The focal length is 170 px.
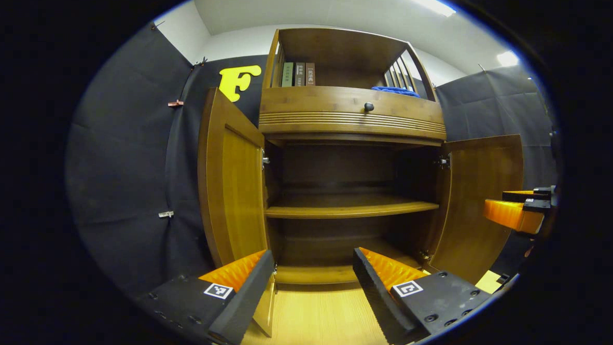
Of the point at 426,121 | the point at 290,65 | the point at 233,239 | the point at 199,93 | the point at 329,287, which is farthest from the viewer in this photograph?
the point at 199,93

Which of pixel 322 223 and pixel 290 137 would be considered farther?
pixel 322 223

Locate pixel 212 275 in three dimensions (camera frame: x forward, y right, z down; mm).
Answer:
(83, -68, 84)

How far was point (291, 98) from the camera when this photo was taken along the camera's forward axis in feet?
1.298

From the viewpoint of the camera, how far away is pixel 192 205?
77.3 cm

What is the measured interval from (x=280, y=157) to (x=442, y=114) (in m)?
0.651

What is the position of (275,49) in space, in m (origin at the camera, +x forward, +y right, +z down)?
(0.442, -0.119, -0.513)

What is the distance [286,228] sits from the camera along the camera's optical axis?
77.2cm

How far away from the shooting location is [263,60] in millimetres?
820

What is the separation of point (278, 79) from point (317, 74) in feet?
1.010

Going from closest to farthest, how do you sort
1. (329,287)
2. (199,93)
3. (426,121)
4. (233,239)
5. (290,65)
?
(233,239) < (426,121) < (329,287) < (290,65) < (199,93)

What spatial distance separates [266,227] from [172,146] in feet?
2.598

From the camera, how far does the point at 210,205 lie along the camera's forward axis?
12.8 cm

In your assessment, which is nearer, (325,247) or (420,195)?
(420,195)

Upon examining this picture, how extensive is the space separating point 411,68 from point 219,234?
146.2cm

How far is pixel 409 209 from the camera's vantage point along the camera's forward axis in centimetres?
40.3

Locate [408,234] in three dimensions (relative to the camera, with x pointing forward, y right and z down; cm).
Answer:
(57.6, 44.2, 30.8)

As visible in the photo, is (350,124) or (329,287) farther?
(329,287)

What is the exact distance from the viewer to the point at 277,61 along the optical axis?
1.691ft

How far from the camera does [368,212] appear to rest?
405mm

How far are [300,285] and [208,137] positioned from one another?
651mm

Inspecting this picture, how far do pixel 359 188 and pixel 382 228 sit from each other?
0.307 m

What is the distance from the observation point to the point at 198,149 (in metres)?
0.122
